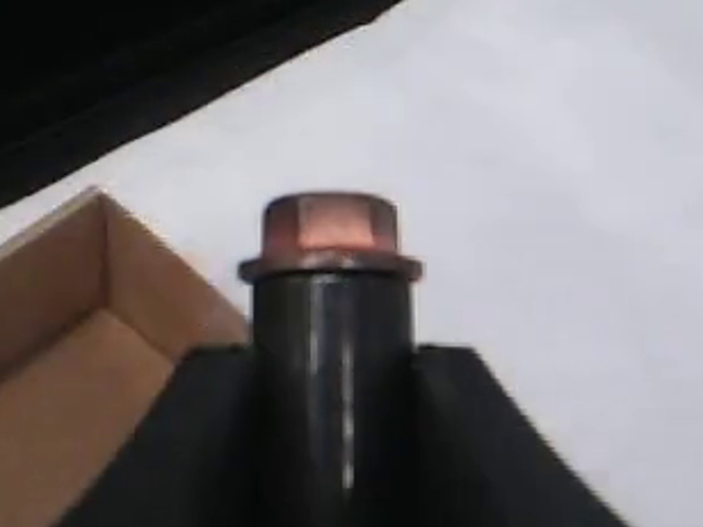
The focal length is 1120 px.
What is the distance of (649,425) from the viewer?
348 millimetres

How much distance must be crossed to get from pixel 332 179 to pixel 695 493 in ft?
0.48

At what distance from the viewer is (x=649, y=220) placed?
0.40 metres

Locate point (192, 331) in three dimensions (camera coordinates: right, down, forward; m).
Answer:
(-0.042, 0.018, 0.302)

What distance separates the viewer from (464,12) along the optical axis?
1.488 ft

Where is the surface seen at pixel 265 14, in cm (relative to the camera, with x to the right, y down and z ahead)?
(-3.3, -9.7, 43.0)

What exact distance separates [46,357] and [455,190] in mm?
150

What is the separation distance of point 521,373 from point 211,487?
0.874ft

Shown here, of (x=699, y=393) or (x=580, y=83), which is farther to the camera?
(x=580, y=83)

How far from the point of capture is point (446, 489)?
9.9 centimetres

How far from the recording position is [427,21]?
0.44m

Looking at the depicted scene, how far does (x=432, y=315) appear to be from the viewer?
356 millimetres

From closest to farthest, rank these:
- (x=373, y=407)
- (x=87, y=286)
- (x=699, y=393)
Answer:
(x=373, y=407), (x=87, y=286), (x=699, y=393)

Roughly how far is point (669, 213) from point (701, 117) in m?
0.06

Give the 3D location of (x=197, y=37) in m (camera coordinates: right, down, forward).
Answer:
(-0.057, -0.084, 0.410)

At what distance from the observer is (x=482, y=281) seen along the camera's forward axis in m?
0.37

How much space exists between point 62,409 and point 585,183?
0.655 ft

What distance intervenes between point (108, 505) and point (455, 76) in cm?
35.8

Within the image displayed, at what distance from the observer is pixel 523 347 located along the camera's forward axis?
0.36m

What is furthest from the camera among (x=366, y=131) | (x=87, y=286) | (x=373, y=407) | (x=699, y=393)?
(x=366, y=131)

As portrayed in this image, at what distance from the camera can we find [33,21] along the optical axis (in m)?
0.37

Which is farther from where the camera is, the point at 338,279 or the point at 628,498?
the point at 628,498
